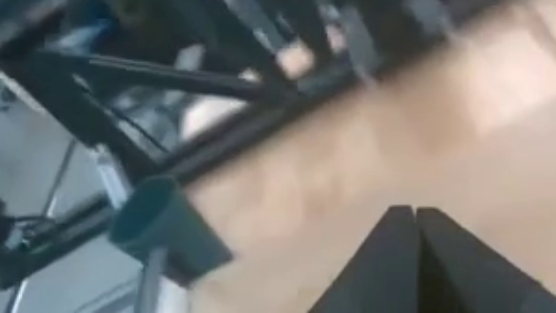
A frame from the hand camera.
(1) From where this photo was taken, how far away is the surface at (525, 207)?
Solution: 27.8 centimeters or so.
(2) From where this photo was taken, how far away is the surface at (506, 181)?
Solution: 29.6 centimeters or so.
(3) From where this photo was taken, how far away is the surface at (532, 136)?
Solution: 30.8 centimeters or so.
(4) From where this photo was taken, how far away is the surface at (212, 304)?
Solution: 36.0 centimeters or so.
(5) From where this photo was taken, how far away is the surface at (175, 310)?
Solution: 36.1 centimeters or so.
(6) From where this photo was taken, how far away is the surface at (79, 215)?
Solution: 88.8 centimeters or so.
